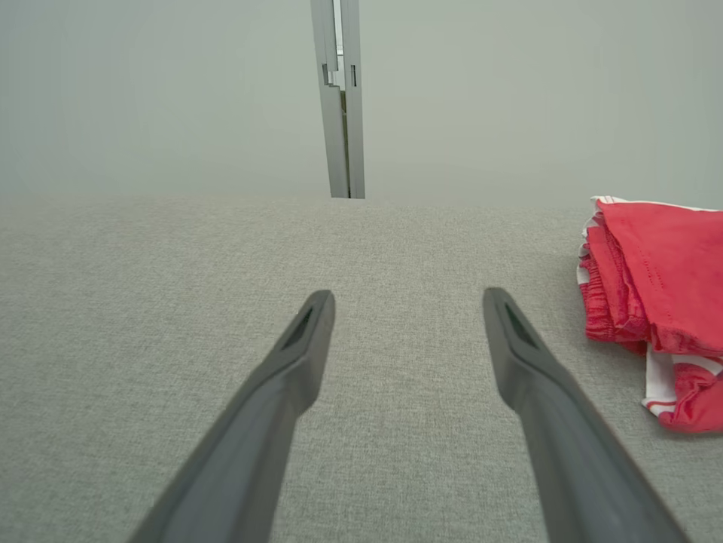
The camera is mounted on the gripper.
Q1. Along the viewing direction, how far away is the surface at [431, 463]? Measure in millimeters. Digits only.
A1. 193

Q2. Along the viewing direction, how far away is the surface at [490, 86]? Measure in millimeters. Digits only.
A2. 653

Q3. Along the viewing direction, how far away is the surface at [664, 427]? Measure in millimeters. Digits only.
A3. 197

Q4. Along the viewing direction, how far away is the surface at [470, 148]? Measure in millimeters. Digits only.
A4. 716

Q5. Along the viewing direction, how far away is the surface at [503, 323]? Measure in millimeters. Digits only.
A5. 92

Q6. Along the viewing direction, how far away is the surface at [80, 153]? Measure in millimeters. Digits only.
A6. 889

